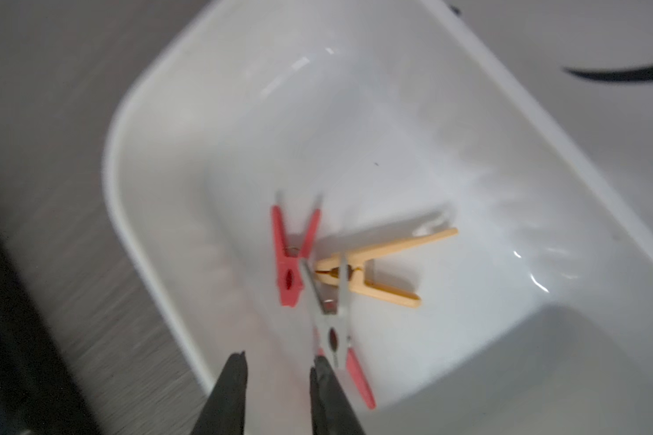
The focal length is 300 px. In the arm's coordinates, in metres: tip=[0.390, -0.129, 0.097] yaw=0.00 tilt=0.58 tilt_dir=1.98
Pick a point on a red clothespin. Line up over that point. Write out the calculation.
Red clothespin: pixel (289, 262)
Where the gripper would land: (320, 308)
Gap right in the picture ≈ -0.020 m
Gap up in the picture ≈ 0.021 m
Picture right, in the arm's axes = (cos(yaw), sin(yaw)) = (cos(0.00), sin(0.00)) = (1.000, 0.000)
Picture up, in the arm's axes = (-sin(yaw), cos(yaw)) = (0.000, 1.000)
Move = gap right * picture right + gap up * picture up = -0.020 * (1.000, 0.000) + 0.021 * (0.000, 1.000) = (-0.020, 0.021) m
Target = tip + move = (0.390, -0.129) + (-0.020, 0.021) = (0.370, -0.108) m
Distance to move = sqrt((-0.020)^2 + 0.021^2) = 0.029 m
Lined up to begin with (within 0.02 m)? 0.029 >= 0.02, so no
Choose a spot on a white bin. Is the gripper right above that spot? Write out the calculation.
White bin: pixel (110, 172)
Where the gripper would land: (320, 308)
Gap right in the picture ≈ -0.096 m
Gap up in the picture ≈ 0.065 m
Picture right, in the arm's axes = (cos(yaw), sin(yaw)) = (cos(0.00), sin(0.00)) = (1.000, 0.000)
Picture up, in the arm's axes = (-sin(yaw), cos(yaw)) = (0.000, 1.000)
Move = gap right * picture right + gap up * picture up = -0.096 * (1.000, 0.000) + 0.065 * (0.000, 1.000) = (-0.096, 0.065) m
Target = tip + move = (0.390, -0.129) + (-0.096, 0.065) = (0.294, -0.064) m
Distance to move = sqrt((-0.096)^2 + 0.065^2) = 0.116 m
Lined up (within 0.02 m)? 0.116 >= 0.02, so no
